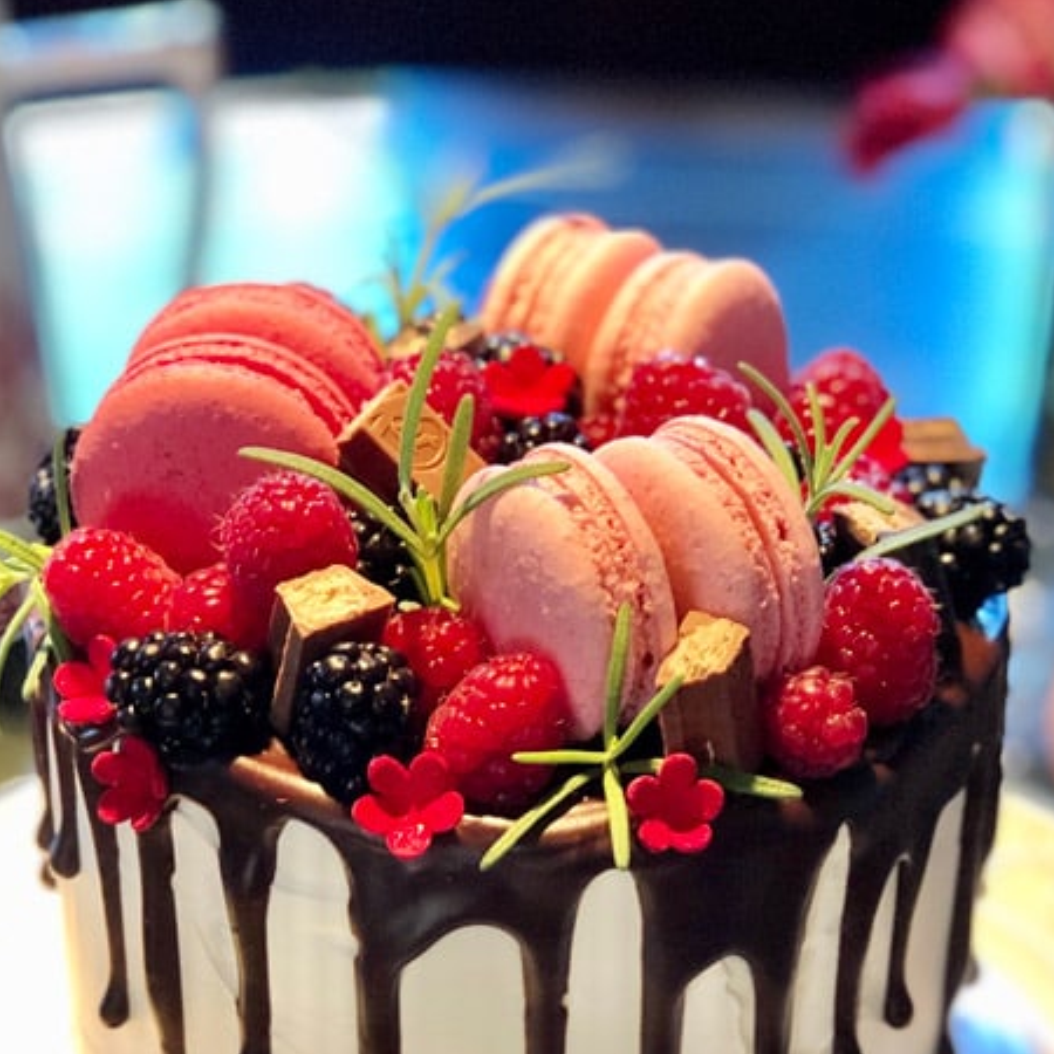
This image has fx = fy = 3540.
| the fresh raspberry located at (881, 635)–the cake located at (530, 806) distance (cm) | 6.4 |
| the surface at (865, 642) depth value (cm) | 56.6 |
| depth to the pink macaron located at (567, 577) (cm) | 54.4 |
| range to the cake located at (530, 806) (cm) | 55.1 |
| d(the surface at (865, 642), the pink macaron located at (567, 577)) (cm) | 5.3 |
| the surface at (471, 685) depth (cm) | 54.4 |
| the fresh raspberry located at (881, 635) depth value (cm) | 56.6 |
